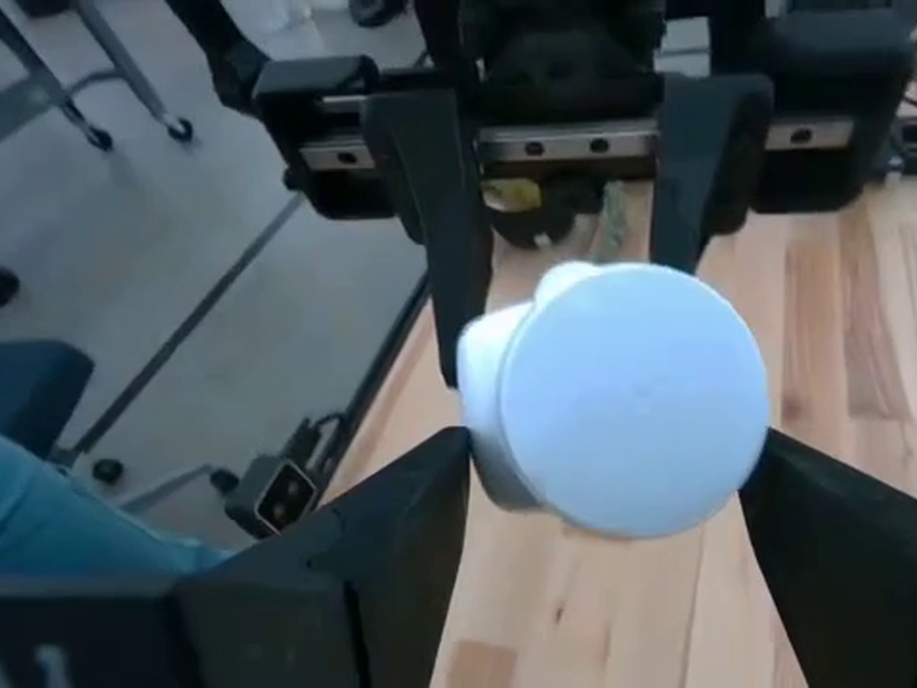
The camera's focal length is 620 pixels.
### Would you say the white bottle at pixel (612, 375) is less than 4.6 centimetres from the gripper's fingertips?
yep

